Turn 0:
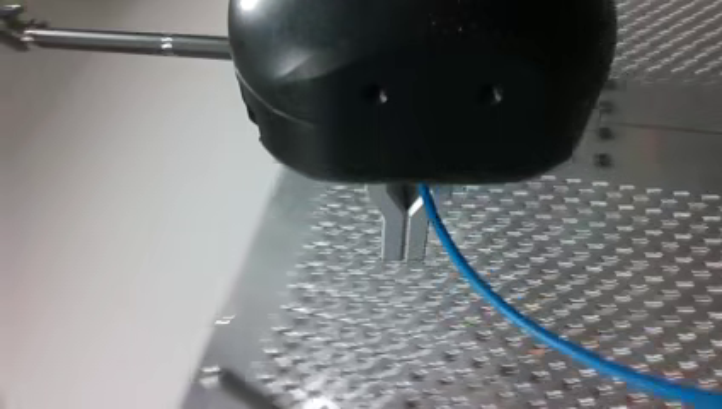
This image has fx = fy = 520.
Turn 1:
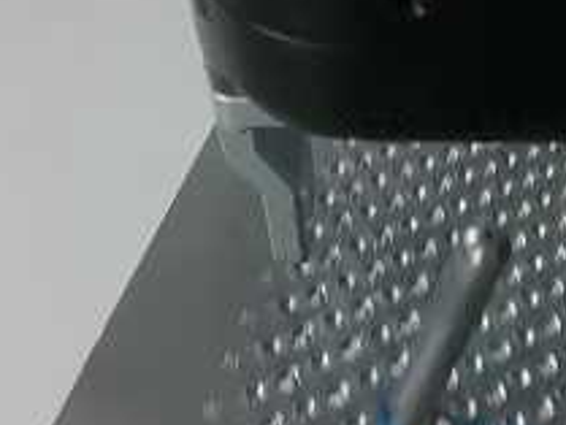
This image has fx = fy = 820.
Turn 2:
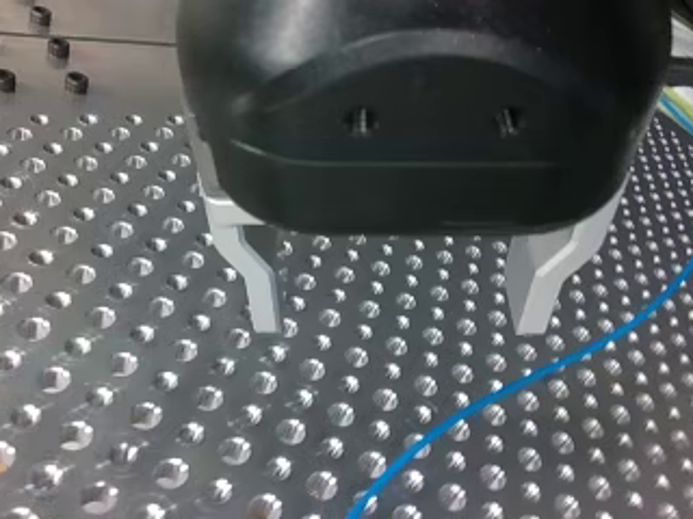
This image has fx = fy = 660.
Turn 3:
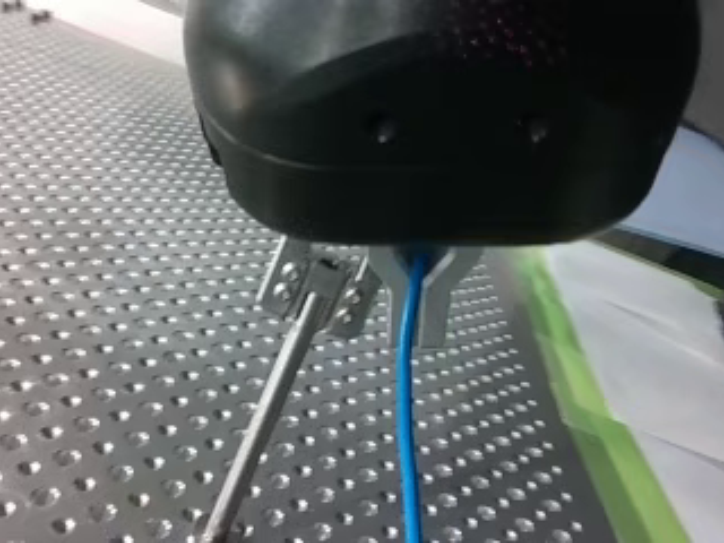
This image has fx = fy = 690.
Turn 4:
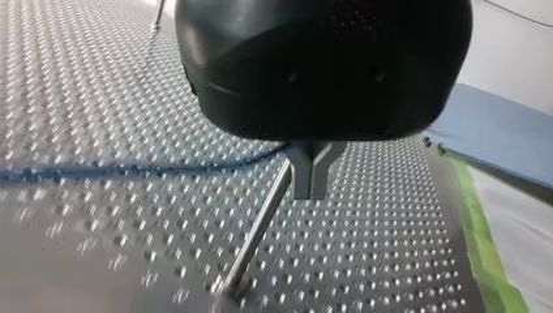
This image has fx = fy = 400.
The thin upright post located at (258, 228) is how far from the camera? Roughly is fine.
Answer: 217 millimetres
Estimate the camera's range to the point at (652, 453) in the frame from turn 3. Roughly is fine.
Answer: 430 millimetres
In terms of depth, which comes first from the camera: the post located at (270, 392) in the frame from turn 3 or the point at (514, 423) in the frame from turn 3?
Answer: the post located at (270, 392) in the frame from turn 3
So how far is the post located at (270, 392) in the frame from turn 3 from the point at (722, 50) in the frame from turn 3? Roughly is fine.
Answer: 1257 millimetres
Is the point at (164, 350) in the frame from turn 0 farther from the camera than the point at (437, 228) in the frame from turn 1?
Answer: yep
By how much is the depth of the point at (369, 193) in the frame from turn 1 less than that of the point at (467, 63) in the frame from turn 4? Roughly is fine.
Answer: 837 millimetres
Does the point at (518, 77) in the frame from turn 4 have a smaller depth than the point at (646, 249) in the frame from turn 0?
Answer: nope
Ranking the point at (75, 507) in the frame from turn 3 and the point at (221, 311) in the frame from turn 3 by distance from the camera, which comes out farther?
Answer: the point at (221, 311) in the frame from turn 3
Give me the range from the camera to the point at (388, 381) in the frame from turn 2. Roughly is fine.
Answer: 240 millimetres
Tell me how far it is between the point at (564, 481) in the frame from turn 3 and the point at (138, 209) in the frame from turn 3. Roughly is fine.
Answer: 309 millimetres
